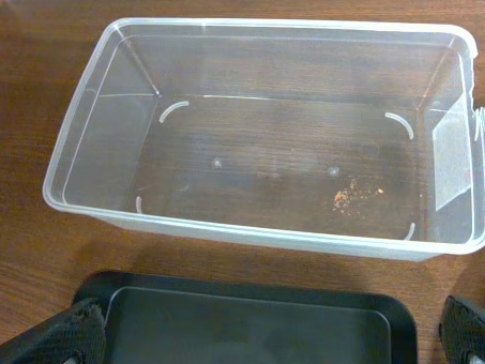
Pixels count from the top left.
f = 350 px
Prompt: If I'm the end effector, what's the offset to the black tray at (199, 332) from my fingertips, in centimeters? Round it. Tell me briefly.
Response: The fingertips need to go 6cm to the left, 17cm down and 14cm forward.

